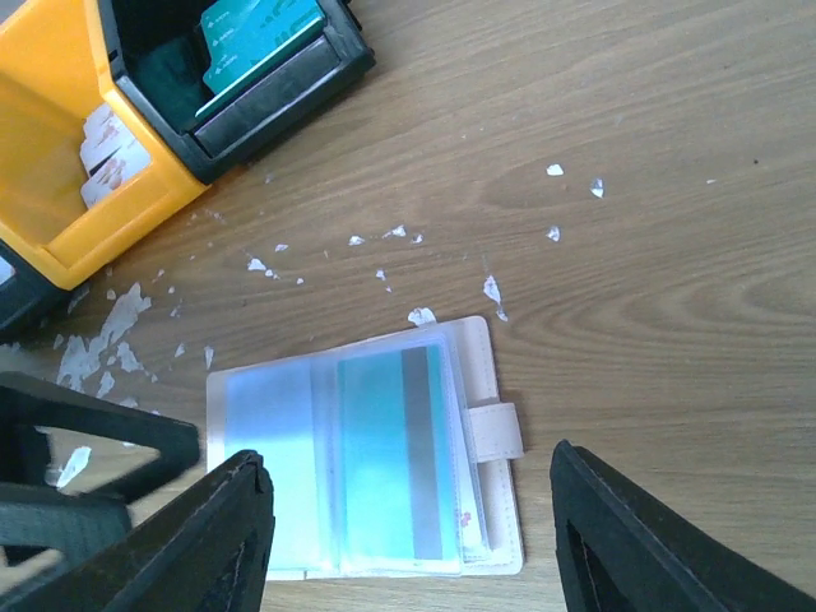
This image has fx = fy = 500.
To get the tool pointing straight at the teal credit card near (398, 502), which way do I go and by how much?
left: 1 cm and down: 9 cm

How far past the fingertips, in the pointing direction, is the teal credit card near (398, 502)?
roughly 8 cm

